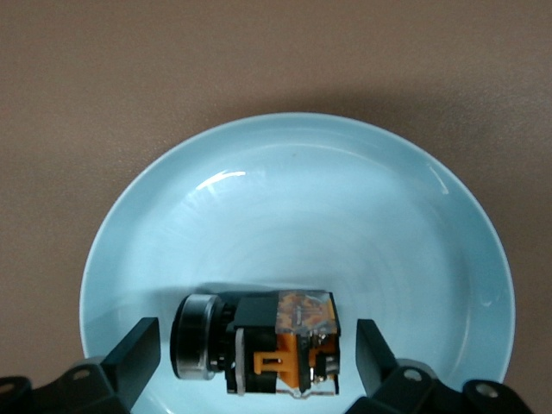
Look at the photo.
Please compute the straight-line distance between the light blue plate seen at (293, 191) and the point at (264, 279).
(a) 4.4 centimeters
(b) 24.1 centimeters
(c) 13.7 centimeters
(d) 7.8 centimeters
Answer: (a)
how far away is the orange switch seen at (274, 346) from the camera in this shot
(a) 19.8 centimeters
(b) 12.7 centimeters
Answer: (b)
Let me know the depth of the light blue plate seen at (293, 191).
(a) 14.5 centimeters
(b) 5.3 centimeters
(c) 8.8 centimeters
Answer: (a)
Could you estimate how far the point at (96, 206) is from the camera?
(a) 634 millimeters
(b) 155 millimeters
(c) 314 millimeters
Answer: (b)
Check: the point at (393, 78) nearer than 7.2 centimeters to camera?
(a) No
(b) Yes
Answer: (a)
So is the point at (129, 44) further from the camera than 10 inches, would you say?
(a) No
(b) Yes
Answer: (a)
